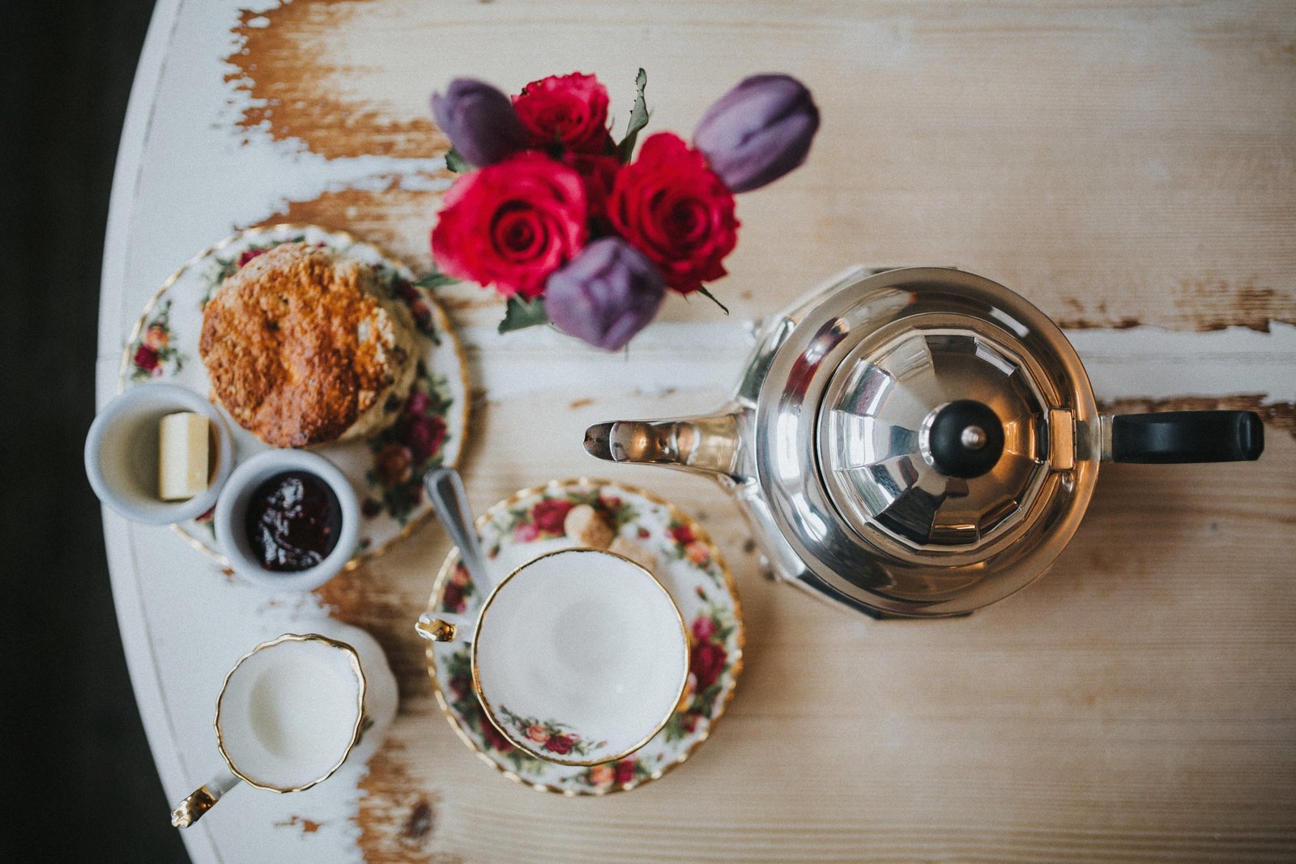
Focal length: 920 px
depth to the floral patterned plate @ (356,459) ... 43.5 cm
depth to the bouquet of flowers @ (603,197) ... 30.4 cm
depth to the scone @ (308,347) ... 39.8 cm
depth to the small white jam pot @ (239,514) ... 39.4 cm
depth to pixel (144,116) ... 44.2 cm
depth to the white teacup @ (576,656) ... 42.1 cm
